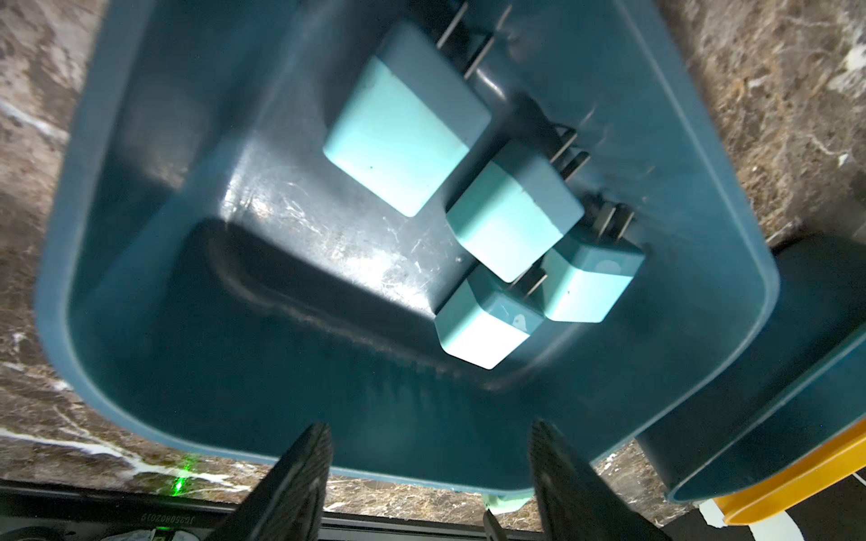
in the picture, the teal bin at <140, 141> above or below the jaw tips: above
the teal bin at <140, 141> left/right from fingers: 2.3 in left
